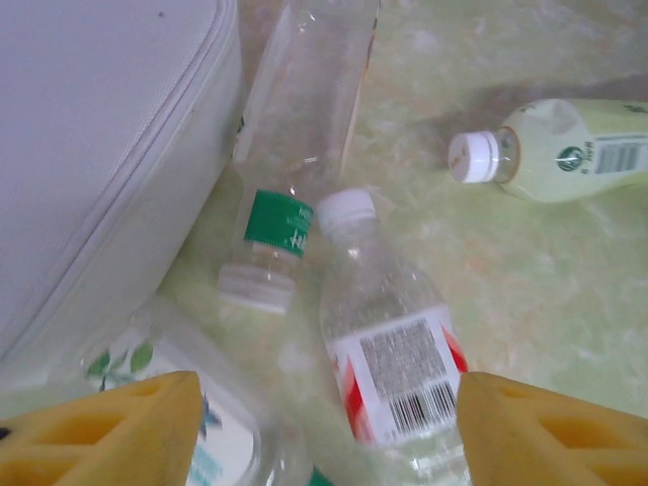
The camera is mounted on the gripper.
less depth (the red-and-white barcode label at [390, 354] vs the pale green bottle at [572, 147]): red-and-white barcode label
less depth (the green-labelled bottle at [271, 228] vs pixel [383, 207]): green-labelled bottle at [271, 228]
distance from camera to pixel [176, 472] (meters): 0.081
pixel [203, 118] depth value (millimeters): 187
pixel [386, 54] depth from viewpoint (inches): 11.5
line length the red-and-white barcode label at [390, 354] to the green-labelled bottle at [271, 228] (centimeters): 8.3
